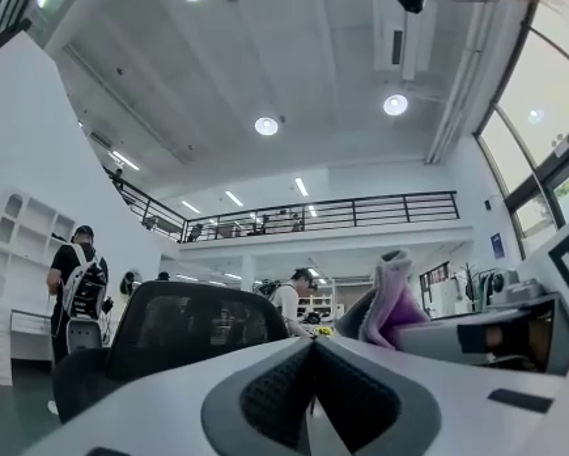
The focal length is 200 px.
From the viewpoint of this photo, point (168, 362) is 0.8 ft away.
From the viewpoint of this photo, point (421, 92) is 9.6 ft away.
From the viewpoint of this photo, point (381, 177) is 14.1 ft away.
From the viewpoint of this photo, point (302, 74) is 11.9 ft away.
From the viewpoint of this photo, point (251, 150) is 17.6 ft away.
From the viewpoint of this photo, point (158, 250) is 10.5 ft away.
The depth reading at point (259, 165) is 17.2 ft.
